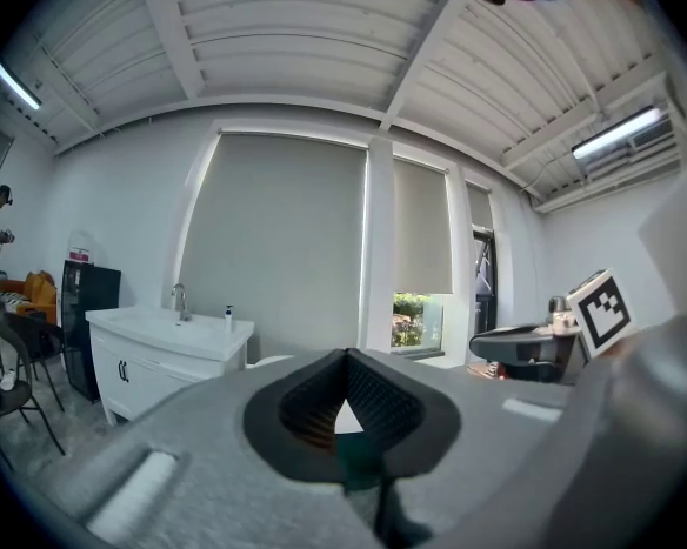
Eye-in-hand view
Determine whether the point at x=434, y=213 is positioned at a distance of less than 3 m from the camera. Answer yes or no. Answer: yes
Looking at this photo, what's the depth of the point at x=482, y=151? Use m. Answer: 1.54 m
Tell me how far into the scene the point at x=351, y=115 sits, measured from the camera. Use m. Answer: 1.41 m
Can you tell how far the point at x=352, y=106 is from the camera? Use m. Answer: 1.22 m
